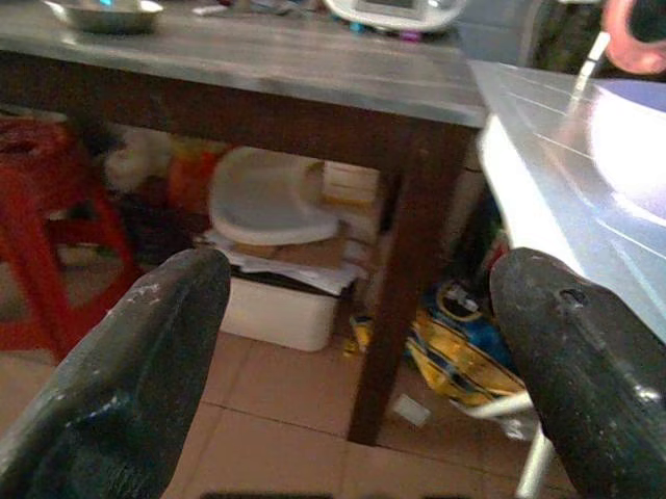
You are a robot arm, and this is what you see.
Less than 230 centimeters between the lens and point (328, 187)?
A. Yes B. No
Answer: A
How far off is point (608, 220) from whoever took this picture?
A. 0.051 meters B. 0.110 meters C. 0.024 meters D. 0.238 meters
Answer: D
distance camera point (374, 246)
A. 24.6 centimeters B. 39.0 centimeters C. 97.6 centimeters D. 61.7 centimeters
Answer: C
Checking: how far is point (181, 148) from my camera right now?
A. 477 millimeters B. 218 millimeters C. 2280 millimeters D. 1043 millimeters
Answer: D
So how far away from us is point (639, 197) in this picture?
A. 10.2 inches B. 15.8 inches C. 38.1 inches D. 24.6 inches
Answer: A
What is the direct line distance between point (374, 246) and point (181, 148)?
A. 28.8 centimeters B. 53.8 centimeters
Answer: B
